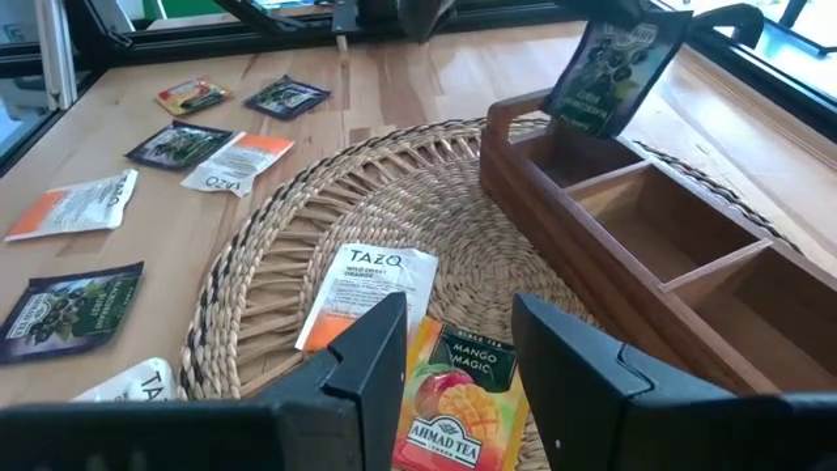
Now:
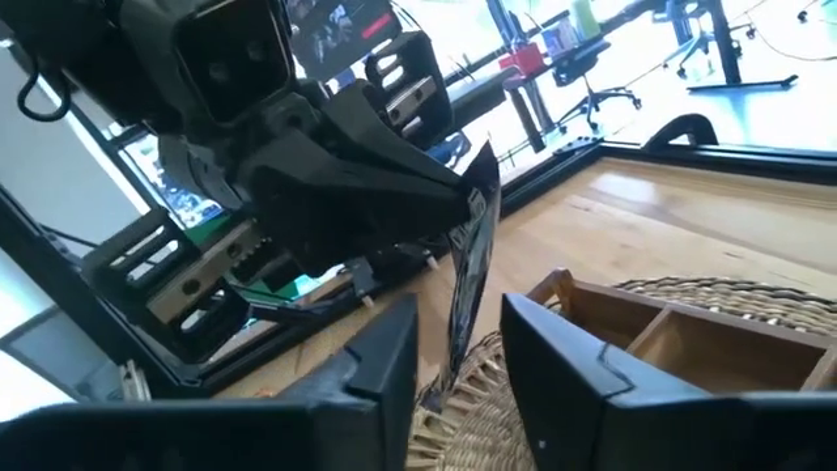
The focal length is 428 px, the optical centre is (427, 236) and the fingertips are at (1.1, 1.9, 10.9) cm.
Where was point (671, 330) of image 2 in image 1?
[639, 181]
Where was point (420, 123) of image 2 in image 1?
out of view
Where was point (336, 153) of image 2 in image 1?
out of view
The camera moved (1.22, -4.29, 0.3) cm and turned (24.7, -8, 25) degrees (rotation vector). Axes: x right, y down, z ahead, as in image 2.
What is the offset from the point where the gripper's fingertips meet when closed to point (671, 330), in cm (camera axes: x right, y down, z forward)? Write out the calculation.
Same point in image 1: (639, 181)
Lens distortion: small
With the camera's turn undone = (639, 181) rotated by (-24.7, 8, -25) degrees = (709, 260)
Parallax in y = 260 - 330 = -70 px
Pixels from centre = 260 - 236 = 24 px
Depth = (focal length * move down - pixels from centre * move ahead) / parallax = (428 * (-4.29) - 24 * 0.3) / (-70) = (-1836.12 - 7.2) / (-70) = -1843.32 / (-70) = 26.3 cm
Right of the camera: about 15.1 cm
Down from the camera: about 5.9 cm
From the fingertips = (right, down, depth) - fingertips = (15.1, 5.9, 26.3) - (1.1, 1.9, 10.9) = (14.0, 4.0, 15.4) cm
Between the fingers? no
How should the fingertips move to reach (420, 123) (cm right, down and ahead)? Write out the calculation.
Same point in image 1: out of view, so can't triangulate
Depth by eye: about 24.7 cm
Right of the camera = (x - centre x) * depth / focal length = (420 - 427) * 24.7 / 428 = -0.4 cm
Down from the camera = (y - centre y) * depth / focal length = (123 - 236) * 24.7 / 428 = -6.5 cm
From the fingertips = (right, down, depth) - fingertips = (-0.4, -6.5, 24.7) - (1.1, 1.9, 10.9) = (-1.5, -8.4, 13.8) cm
Between the fingers? no
